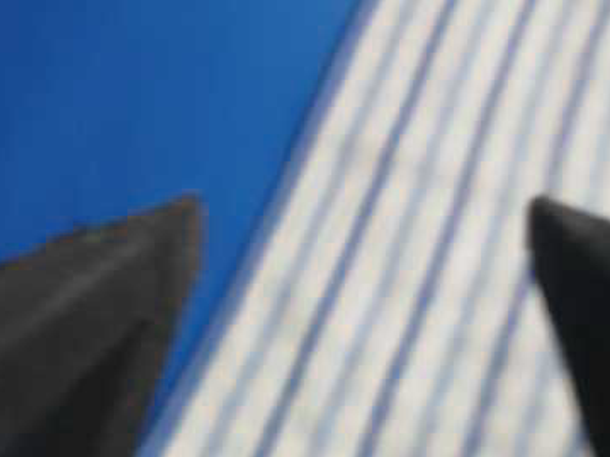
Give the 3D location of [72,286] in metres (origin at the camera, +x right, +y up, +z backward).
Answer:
(-0.025, -0.006, -0.119)

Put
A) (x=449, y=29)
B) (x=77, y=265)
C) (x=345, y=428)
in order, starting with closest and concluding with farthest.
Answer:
(x=77, y=265)
(x=345, y=428)
(x=449, y=29)

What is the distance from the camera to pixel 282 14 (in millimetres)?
373

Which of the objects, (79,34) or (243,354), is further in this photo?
(79,34)

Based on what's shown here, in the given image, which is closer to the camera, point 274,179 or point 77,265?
point 77,265

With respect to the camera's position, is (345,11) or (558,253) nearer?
(558,253)

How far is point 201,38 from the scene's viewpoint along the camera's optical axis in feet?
1.207

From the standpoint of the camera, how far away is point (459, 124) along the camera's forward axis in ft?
1.132

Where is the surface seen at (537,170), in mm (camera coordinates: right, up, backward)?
(73, 18, -334)

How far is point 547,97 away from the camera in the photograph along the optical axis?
0.350 metres

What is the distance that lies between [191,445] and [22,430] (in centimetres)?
19.0

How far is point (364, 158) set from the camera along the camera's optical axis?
1.112 feet

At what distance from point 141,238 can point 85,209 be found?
0.651 feet

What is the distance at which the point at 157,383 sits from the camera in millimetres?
149

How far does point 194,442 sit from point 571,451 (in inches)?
3.94

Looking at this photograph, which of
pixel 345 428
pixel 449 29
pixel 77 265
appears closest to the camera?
pixel 77 265

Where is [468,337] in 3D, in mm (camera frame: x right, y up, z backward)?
(46, -31, -306)

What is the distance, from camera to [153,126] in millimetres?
348

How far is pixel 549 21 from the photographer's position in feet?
1.204

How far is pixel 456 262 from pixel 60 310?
21.7 centimetres

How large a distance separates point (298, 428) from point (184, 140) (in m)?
0.103

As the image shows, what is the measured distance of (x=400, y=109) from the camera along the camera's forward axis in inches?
13.73

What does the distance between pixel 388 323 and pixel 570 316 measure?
16.5 cm
